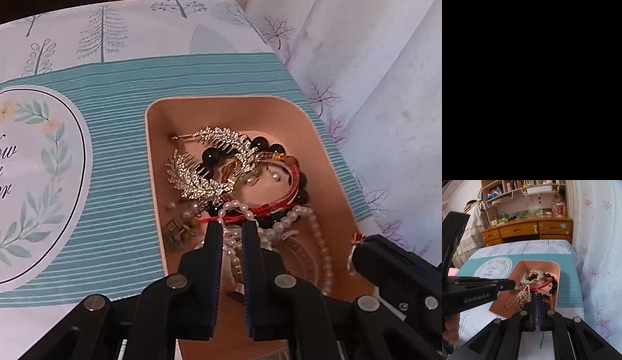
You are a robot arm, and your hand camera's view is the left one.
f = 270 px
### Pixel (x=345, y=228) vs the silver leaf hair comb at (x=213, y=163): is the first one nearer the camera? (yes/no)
yes

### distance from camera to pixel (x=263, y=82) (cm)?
29.4cm

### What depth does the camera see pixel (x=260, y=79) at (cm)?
29.5cm

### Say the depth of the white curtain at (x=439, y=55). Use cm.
20.1cm

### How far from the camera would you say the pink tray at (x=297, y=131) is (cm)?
22.5cm

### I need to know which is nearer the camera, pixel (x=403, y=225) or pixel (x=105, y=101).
pixel (x=105, y=101)

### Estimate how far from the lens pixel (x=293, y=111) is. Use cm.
21.9cm

